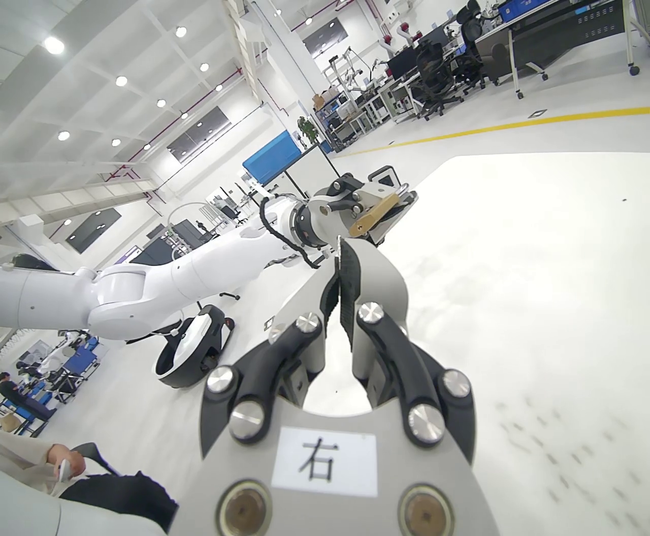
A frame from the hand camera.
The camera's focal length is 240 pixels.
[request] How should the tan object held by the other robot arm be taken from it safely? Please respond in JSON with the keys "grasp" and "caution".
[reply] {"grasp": "Close the jaws gently on an exposed part of the tan object, clear of the other gripper.", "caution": "Wait until the other gripper has released the object before pulling, and avoid striking its arm or cables."}
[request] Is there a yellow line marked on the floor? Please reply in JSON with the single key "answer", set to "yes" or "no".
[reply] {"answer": "yes"}
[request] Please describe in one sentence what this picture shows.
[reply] The picture shows a tilted view from behind a robotic gripper above a white surface, with a white robot arm holding a tan object nearby and a bright, spacious workspace with desks and chairs in the background.
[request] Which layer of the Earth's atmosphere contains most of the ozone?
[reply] The stratosphere.
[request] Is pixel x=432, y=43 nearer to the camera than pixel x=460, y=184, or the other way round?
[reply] pixel x=460, y=184
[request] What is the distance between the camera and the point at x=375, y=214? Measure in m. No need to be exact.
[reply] 0.2m
